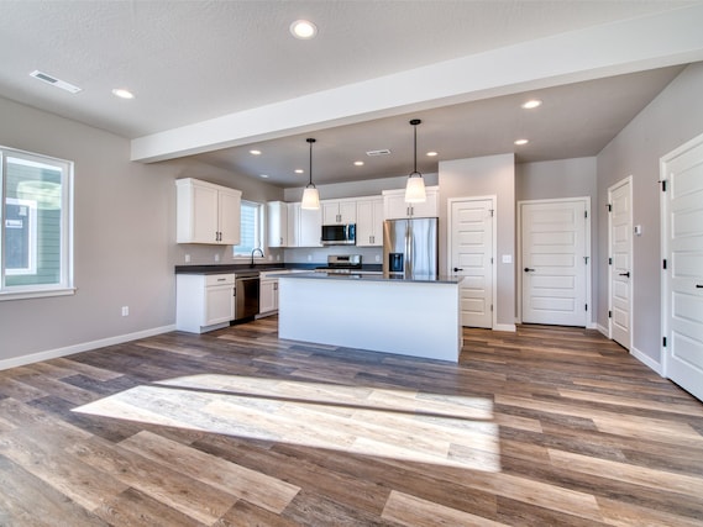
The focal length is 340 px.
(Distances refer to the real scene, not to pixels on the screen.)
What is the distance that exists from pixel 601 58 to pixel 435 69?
3.62 feet

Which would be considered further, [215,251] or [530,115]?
[215,251]

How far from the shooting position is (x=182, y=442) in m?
2.01

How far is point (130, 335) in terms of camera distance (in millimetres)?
4362

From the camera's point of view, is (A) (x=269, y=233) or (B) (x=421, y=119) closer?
(B) (x=421, y=119)

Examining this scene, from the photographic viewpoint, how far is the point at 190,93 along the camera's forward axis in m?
3.16

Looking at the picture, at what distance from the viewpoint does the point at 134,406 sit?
2.46m

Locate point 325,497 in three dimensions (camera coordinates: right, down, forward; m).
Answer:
(-0.13, 1.11, 1.59)

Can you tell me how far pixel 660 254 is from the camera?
10.8 feet

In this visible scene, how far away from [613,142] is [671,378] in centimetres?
303

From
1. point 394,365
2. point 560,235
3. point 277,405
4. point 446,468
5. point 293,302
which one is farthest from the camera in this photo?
point 560,235

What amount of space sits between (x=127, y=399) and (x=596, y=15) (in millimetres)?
4313

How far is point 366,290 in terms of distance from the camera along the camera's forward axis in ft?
13.1

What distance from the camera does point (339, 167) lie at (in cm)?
581

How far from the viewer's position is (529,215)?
571cm

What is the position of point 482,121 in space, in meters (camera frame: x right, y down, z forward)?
(1.46, -1.60, 3.86)

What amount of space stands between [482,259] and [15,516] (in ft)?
17.7

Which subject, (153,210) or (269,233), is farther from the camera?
(269,233)

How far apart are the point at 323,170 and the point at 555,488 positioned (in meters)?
5.37

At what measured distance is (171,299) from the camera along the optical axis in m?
4.95

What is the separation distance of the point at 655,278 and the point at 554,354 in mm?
1231

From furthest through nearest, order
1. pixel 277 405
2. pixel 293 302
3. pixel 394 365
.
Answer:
pixel 293 302 > pixel 394 365 > pixel 277 405

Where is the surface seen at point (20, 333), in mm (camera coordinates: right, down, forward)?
(-3428, 729, 3321)
